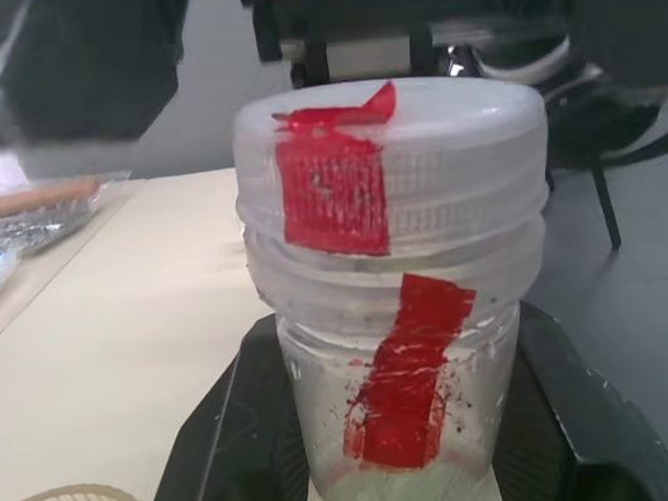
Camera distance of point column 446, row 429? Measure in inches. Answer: roughly 2.4 in
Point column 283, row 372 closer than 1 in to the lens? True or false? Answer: false
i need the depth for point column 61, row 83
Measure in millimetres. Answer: roughly 82 mm
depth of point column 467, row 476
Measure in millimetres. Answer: roughly 67 mm
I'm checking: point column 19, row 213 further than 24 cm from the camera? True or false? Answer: true
